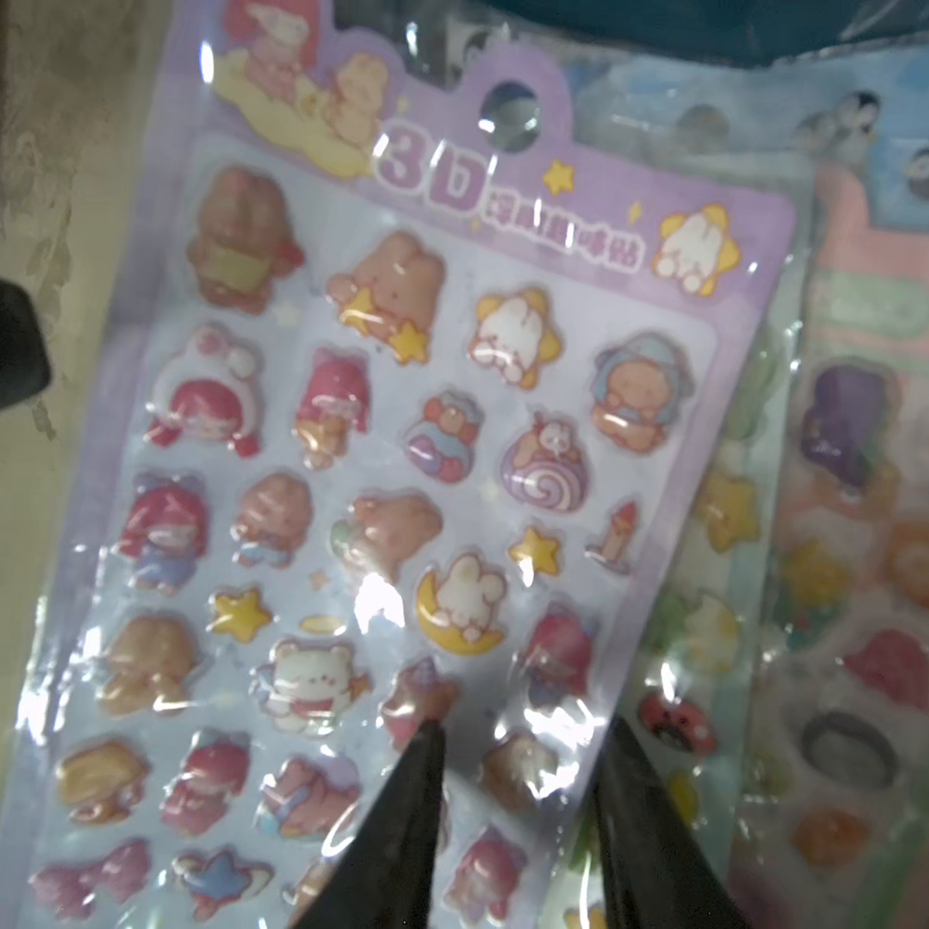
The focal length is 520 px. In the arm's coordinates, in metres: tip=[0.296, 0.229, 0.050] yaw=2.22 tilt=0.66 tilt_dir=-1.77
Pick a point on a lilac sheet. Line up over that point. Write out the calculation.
Lilac sheet: pixel (432, 443)
Going straight down, the gripper lands at: (529, 755)
Offset right in the image ≈ -0.015 m
Offset up in the image ≈ 0.053 m
Image right, in the arm's axes = (cos(yaw), sin(yaw)) = (cos(2.22), sin(2.22)) = (-0.605, 0.797)
Image up, in the arm's axes = (-sin(yaw), cos(yaw)) = (-0.797, -0.605)
Move = offset right * image right + offset up * image up = -0.015 * (-0.605, 0.797) + 0.053 * (-0.797, -0.605) = (-0.033, -0.044) m
Goal = tip + move = (0.296, 0.229) + (-0.033, -0.044) = (0.263, 0.185) m
Distance to move = sqrt((-0.033)^2 + (-0.044)^2) = 0.055 m
Already lined up (within 0.02 m)? 0.055 >= 0.02, so no
